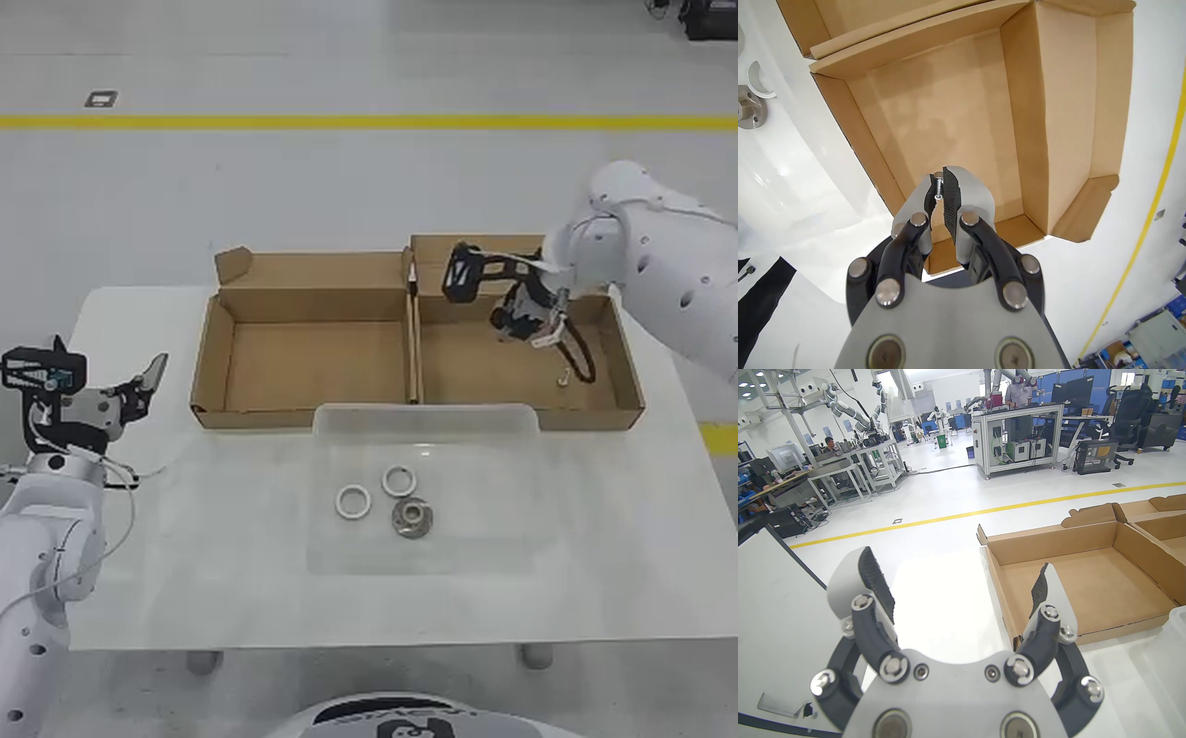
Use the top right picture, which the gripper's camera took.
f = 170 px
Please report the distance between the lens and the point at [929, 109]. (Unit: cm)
Estimated at 23.2 centimeters.

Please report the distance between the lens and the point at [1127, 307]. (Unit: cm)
Estimated at 261.2 centimeters.

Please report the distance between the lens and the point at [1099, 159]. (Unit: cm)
Estimated at 35.4 centimeters.

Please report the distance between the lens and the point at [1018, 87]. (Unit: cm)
Estimated at 21.2 centimeters.

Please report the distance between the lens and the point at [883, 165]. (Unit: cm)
Estimated at 24.0 centimeters.

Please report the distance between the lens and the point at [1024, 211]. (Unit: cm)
Estimated at 33.3 centimeters.

